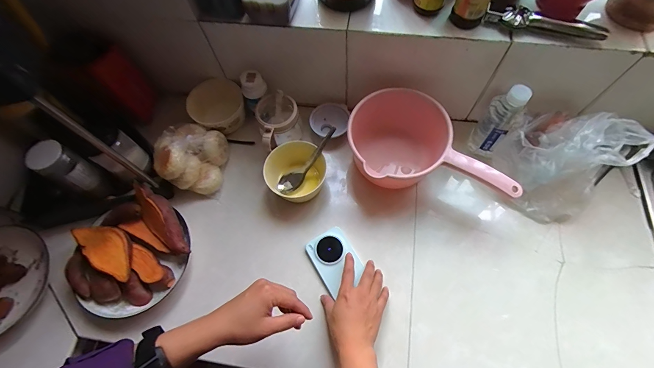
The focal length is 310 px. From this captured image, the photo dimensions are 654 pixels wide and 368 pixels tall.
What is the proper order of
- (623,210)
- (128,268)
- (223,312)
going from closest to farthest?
(223,312) < (128,268) < (623,210)

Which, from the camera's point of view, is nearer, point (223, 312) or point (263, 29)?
point (223, 312)

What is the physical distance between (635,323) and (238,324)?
1.862 ft

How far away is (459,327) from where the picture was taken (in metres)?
0.476

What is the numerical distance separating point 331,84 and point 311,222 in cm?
32.1

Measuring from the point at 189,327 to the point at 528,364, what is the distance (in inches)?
18.34

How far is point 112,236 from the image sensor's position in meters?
0.476

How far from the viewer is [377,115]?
561 millimetres

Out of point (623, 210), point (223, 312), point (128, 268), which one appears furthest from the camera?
point (623, 210)

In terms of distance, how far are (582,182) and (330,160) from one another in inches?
17.15

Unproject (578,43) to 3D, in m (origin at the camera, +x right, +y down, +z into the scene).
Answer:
(0.345, -0.192, 0.429)

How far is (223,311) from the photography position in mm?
357

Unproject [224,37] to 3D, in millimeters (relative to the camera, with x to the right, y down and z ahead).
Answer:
(-167, -237, 508)

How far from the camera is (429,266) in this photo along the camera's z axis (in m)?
0.515

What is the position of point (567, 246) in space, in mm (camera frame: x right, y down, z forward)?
(392, 102, 508)

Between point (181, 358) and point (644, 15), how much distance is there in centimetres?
71.1

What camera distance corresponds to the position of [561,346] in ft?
1.502

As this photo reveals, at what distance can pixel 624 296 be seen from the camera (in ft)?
1.553

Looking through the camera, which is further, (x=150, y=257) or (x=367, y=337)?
(x=150, y=257)

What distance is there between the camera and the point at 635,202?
0.516m

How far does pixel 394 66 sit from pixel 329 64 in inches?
6.44

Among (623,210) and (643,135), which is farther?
(623,210)

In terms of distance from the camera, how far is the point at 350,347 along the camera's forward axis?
1.287 ft
